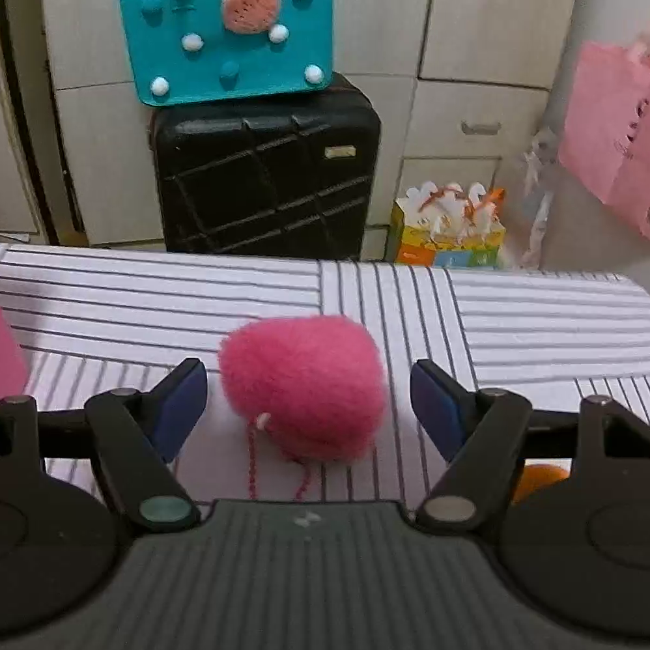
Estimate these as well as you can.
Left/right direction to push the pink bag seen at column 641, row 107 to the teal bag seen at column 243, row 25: left.
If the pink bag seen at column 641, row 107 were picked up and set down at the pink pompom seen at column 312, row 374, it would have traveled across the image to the left.
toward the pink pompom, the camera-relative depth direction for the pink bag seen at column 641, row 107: closer
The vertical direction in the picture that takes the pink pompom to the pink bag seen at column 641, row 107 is up.
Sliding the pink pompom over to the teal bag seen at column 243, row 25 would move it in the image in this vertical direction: up.
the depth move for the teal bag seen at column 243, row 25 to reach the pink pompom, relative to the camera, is closer
